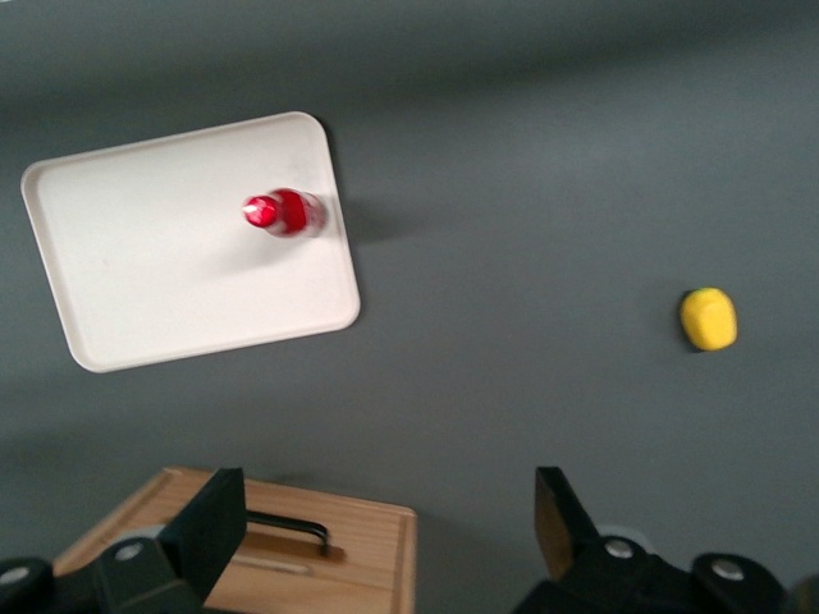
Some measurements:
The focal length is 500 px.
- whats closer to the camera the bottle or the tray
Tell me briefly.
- Closer: the bottle
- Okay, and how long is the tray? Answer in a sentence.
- I'd say 37.9 cm.
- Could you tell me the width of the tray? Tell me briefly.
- 26.8 cm or so.
